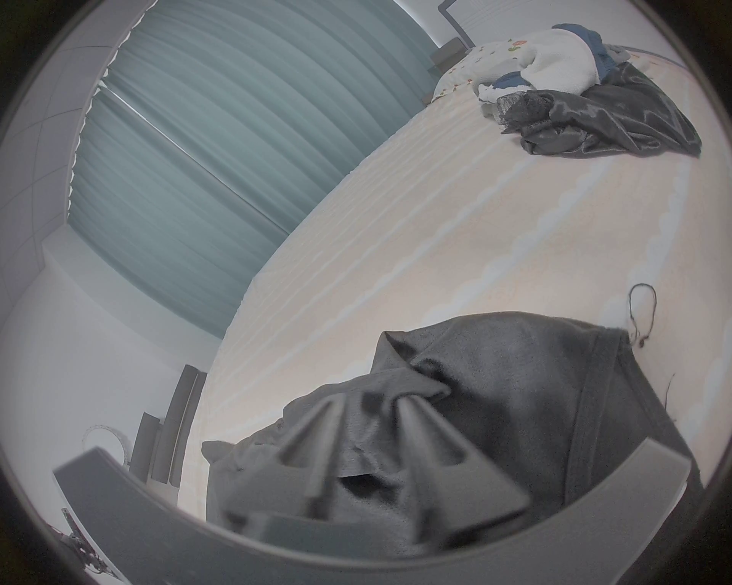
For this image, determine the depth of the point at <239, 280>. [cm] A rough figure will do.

Approx. 161 centimeters.

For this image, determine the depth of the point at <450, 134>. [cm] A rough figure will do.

Approx. 32 centimeters.

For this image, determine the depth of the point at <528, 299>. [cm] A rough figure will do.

Approx. 10 centimeters.

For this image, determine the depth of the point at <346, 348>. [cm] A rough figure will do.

Approx. 19 centimeters.

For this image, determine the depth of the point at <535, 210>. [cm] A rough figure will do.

Approx. 12 centimeters.

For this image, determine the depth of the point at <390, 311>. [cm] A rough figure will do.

Approx. 18 centimeters.

